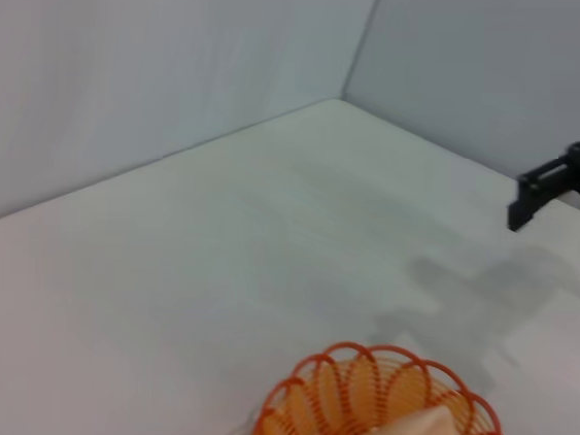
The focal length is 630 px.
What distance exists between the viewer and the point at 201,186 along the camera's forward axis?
61.0 centimetres

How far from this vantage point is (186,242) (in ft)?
1.718

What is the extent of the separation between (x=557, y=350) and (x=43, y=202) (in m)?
0.454

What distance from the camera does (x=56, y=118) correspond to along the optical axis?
18.40 inches

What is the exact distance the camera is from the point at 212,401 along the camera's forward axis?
0.390 m

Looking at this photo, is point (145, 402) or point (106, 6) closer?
point (145, 402)

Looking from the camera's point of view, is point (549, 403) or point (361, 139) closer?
point (549, 403)

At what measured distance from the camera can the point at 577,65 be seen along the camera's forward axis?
2.647 ft

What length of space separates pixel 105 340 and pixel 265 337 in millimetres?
112

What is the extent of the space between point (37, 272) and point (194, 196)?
182 millimetres

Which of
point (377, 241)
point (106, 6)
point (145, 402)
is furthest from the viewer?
point (377, 241)

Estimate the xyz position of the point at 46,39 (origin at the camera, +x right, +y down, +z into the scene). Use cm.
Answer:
(-16.3, -11.9, 42.3)

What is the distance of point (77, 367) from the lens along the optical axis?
0.381 m

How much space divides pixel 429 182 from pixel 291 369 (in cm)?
42.5

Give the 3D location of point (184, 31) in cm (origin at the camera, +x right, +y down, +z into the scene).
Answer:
(-9.1, -16.2, 54.5)

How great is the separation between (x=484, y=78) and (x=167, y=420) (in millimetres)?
674

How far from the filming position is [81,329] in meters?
0.407

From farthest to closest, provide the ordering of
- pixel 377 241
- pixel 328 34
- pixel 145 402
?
pixel 328 34 → pixel 377 241 → pixel 145 402

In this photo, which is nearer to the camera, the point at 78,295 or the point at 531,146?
the point at 78,295

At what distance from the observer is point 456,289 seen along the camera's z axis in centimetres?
59.3

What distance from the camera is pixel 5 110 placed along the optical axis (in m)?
0.424

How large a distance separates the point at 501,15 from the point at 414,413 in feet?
2.044

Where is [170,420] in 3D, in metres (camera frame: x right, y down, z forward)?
(-0.069, 0.118, 0.368)
